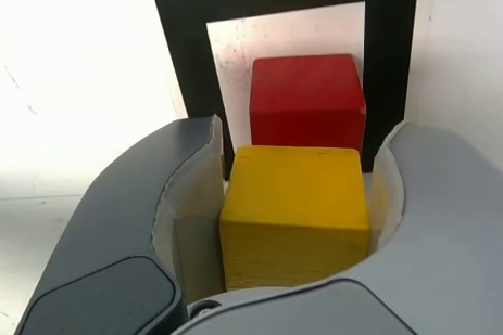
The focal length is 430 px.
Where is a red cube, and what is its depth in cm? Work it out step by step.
Pixel: (306, 101)
Edge pixels: (250, 95), (365, 104)
Size in pixels = sqrt((365 - 250)^2 + (104 - 95)^2) = 115 px
Actual size ≈ 4.1 cm
Depth = focal length * actual size / size in pixels = 430 * 4.1 / 115 = 15.3 cm
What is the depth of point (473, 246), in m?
0.065
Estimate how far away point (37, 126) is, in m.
0.215
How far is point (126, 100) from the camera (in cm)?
19.9
